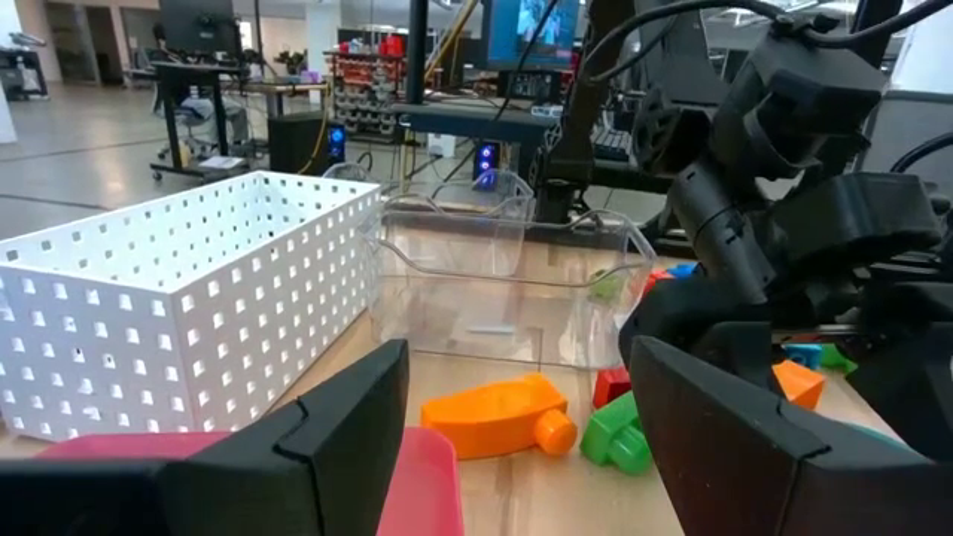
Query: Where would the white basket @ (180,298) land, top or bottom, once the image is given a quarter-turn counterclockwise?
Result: Bottom
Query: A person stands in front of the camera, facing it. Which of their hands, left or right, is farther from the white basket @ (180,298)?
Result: Left
